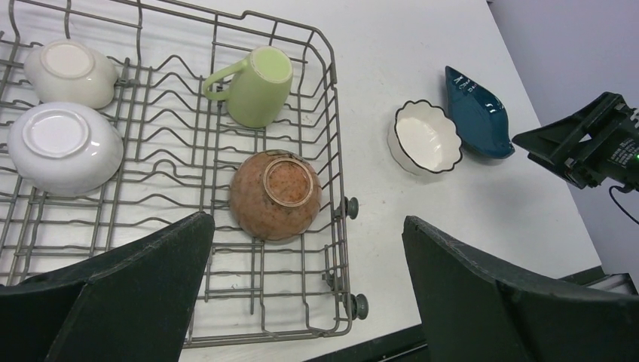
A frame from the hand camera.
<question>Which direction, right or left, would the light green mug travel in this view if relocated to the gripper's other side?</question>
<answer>right</answer>
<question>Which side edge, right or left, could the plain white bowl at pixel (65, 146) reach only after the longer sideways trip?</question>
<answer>right</answer>
